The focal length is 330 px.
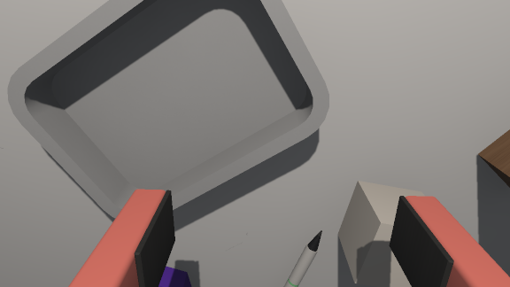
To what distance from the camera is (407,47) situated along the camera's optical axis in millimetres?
167

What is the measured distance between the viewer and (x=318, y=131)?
186mm

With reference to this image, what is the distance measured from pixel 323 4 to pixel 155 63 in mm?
87

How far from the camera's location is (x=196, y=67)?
0.17 m

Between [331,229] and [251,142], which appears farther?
[331,229]

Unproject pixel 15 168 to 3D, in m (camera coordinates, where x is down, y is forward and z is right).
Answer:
(0.014, 0.196, -0.141)

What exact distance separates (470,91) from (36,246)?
0.28 meters

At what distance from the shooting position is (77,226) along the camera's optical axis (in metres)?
0.21

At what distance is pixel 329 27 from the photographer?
163 mm

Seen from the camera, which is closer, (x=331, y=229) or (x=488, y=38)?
(x=488, y=38)

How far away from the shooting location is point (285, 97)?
0.574ft

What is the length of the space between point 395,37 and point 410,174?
0.265 feet

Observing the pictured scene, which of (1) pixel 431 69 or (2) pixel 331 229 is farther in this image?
(2) pixel 331 229

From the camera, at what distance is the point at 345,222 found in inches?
8.08

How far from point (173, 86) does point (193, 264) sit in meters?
0.12

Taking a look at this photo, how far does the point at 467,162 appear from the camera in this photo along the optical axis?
0.19 m

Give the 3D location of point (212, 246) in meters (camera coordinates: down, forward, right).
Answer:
(0.068, 0.220, -0.028)
